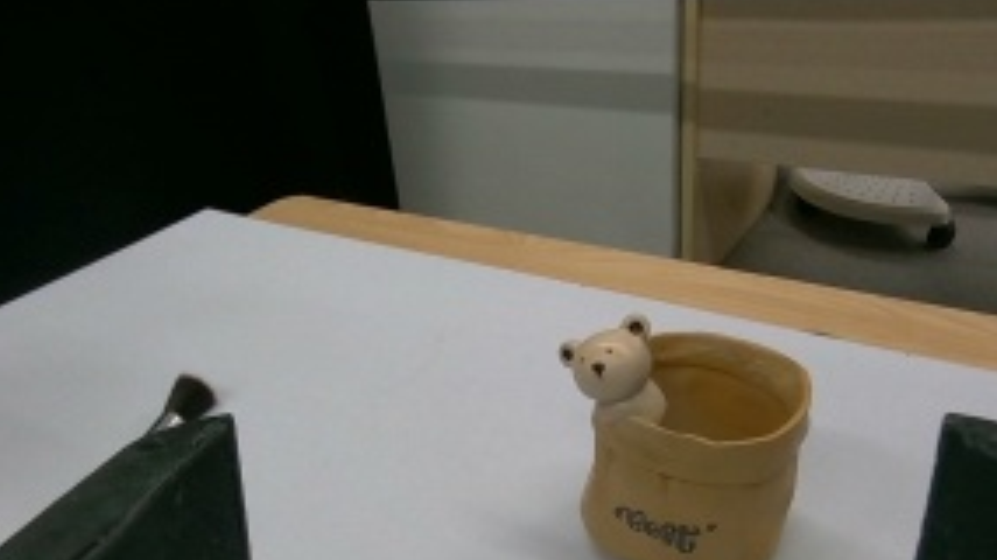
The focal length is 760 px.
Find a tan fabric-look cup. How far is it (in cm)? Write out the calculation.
Pixel: (687, 498)
Endpoints: (597, 437), (792, 478)
Size in the image = √((792 - 597)² + (478 - 437)²) = 199 px
Physical size ≈ 6.9 cm
Depth = focal length · physical size / size in the image = 760 · 6.9 / 199 = 26.4 cm
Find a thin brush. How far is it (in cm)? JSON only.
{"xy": [190, 397], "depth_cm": 42.4}
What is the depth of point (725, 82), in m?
1.416
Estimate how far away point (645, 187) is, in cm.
159.0
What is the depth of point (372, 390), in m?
0.433
